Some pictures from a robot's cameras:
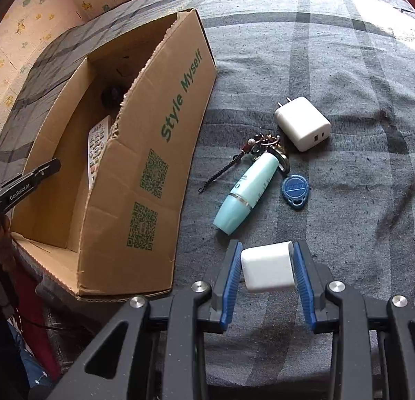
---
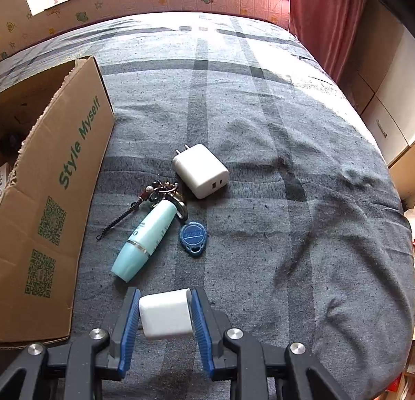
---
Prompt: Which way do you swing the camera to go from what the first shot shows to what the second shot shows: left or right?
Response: right

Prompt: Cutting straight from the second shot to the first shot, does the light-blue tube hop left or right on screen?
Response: right

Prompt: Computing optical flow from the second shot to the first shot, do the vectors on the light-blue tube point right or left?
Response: right

